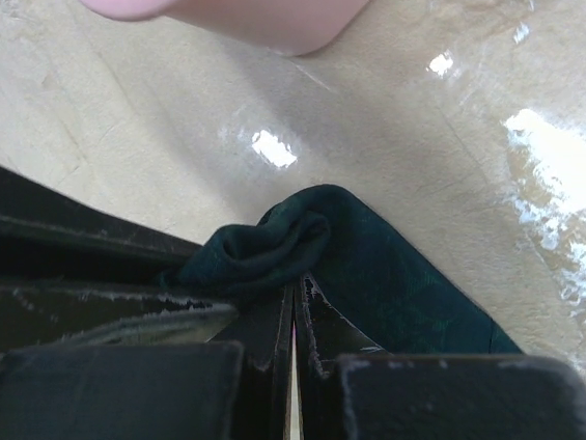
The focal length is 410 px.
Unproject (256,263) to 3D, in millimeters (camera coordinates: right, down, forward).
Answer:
(-9, 11, 104)

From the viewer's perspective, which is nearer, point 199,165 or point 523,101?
point 523,101

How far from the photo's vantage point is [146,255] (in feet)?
0.28

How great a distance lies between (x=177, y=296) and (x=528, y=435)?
71mm

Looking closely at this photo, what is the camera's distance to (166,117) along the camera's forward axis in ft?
0.62

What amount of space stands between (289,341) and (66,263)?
4.5 centimetres

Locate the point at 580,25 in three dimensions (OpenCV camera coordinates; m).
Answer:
(0.086, -0.058, 0.121)

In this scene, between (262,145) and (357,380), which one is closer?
(357,380)

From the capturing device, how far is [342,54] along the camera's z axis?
152mm

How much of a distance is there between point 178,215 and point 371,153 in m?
0.10

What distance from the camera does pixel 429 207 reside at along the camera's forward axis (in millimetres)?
145

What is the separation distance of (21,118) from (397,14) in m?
0.21

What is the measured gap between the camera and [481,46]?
5.20 inches

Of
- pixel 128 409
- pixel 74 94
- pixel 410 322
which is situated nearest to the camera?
pixel 128 409

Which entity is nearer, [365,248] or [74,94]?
[365,248]

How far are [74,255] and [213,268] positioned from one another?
0.097 feet

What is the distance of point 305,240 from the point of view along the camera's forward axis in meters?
0.14

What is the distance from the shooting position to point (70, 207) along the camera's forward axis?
7.5cm

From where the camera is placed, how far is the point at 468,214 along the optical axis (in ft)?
0.46

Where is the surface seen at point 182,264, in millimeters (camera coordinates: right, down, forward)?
(-25, 10, 93)

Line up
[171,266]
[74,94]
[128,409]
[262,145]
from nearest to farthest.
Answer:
[128,409]
[171,266]
[262,145]
[74,94]

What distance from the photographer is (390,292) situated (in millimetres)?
149

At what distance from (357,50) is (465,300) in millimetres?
98
